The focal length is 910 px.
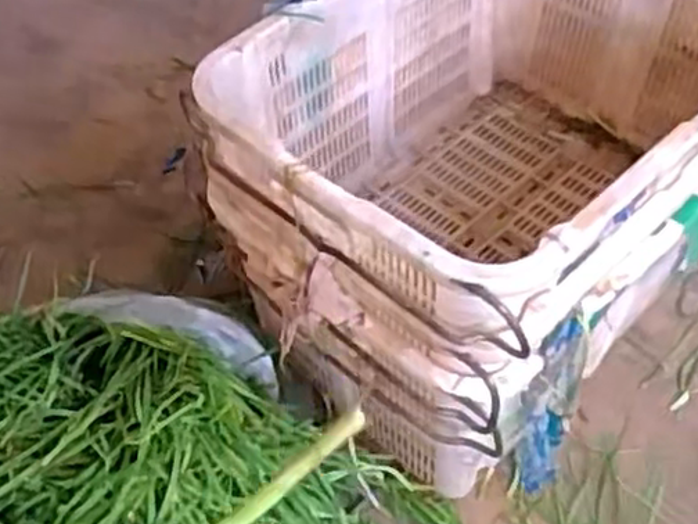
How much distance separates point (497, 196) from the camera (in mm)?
1368

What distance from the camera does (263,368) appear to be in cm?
115.8

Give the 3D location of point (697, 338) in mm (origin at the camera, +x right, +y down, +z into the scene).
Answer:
(510, 111, 1431)

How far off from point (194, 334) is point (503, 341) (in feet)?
1.250

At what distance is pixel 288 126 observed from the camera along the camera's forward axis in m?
1.207

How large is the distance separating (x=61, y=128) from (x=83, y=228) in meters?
0.284

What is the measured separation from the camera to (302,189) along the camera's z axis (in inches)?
36.54

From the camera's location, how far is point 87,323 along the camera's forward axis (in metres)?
1.133

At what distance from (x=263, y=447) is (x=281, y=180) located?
33.8 cm

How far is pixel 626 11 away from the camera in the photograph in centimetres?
133.3

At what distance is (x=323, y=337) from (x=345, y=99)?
0.365 metres

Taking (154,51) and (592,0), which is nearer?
(592,0)

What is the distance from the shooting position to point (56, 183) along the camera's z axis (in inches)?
61.54

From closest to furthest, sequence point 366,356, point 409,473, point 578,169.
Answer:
point 366,356, point 409,473, point 578,169

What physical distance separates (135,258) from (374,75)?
1.765 feet

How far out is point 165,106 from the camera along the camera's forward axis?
172.0 centimetres

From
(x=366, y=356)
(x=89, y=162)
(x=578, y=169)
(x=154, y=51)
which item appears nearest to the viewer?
(x=366, y=356)

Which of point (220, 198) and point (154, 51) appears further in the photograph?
point (154, 51)

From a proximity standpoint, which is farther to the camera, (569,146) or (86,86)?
(86,86)

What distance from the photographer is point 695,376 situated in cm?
138.9

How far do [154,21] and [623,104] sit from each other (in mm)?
989

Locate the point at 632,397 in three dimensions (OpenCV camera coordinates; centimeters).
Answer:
(40.2, 19.2, 138.5)

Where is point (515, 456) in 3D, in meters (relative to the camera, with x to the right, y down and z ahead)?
(0.222, 0.263, 1.294)
